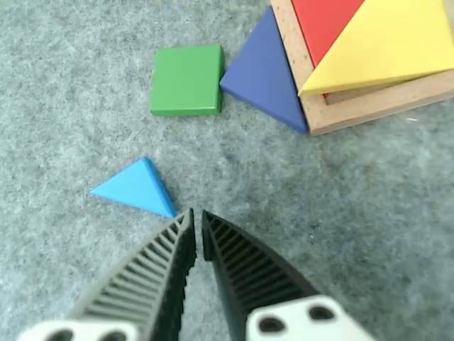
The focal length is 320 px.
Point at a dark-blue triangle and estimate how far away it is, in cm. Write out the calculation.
Pixel: (266, 74)
Edge pixels: (222, 90), (290, 69)
Size in the image = √((290 - 222)² + (90 - 69)²) = 71 px
Physical size ≈ 3.6 cm
Distance = focal length · physical size / size in the image = 320 · 3.6 / 71 = 16.2 cm
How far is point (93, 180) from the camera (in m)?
0.187
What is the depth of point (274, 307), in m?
0.075
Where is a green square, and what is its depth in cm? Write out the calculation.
Pixel: (186, 79)
Edge pixels: (185, 46), (187, 115)
Size in the image = √((187 - 185)² + (115 - 46)²) = 69 px
Physical size ≈ 3.9 cm
Distance = focal length · physical size / size in the image = 320 · 3.9 / 69 = 18.1 cm
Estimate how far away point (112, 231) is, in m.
0.179
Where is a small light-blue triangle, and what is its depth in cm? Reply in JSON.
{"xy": [138, 187], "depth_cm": 17.2}
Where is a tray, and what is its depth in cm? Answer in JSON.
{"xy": [369, 106], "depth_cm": 14.7}
